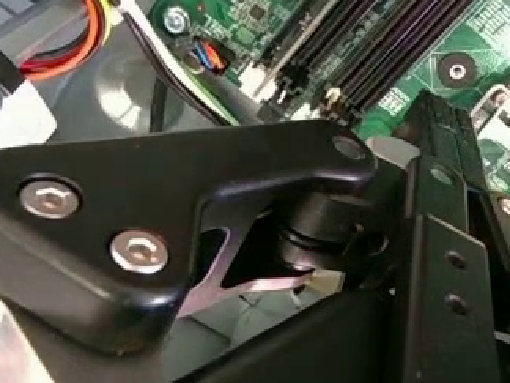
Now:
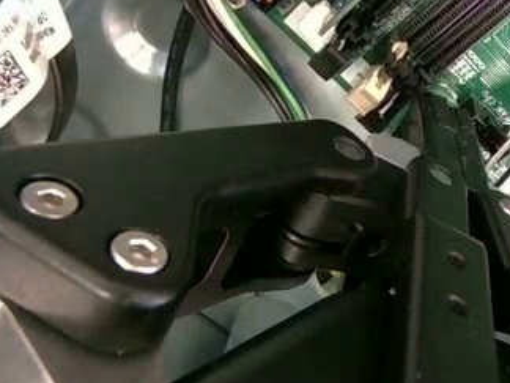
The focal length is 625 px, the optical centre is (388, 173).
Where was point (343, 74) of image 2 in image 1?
[289, 119]
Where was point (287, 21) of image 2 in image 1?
[240, 78]
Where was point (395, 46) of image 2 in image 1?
[329, 92]
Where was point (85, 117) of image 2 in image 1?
hidden
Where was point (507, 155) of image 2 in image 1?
hidden
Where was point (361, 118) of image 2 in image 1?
hidden
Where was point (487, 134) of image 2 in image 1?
hidden
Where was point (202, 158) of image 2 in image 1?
on the gripper
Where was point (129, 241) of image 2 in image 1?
on the gripper
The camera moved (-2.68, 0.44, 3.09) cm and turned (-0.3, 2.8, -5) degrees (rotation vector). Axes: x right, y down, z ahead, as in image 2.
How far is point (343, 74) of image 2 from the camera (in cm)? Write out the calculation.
Same point in image 1: (289, 119)
Lens distortion: small
With the camera's turn undone = (289, 119) rotated by (0.3, -2.8, 5) degrees = (263, 105)
Shift in x = 263 − 343 = -80 px
Pixels from centre = 263 − 388 = -125 px
Depth = (focal length × move right − pixels from centre × move ahead) / shift = (625 × (-2.68) − (-125) × 3.09) / (-80) = (-1675 − (-386.25)) / (-80) = -1288.75 / (-80) = 16.1 cm
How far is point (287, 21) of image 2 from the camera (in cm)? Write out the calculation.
Same point in image 1: (240, 78)
Lens distortion: small
With the camera's turn undone = (240, 78) rotated by (0.3, -2.8, 5) degrees = (216, 59)
Shift in x = 216 − 287 = -71 px
Pixels from centre = 216 − 388 = -172 px
Depth = (focal length × move right − pixels from centre × move ahead) / shift = (625 × (-2.68) − (-172) × 3.09) / (-71) = (-1675 − (-531.48)) / (-71) = -1143.52 / (-71) = 16.1 cm
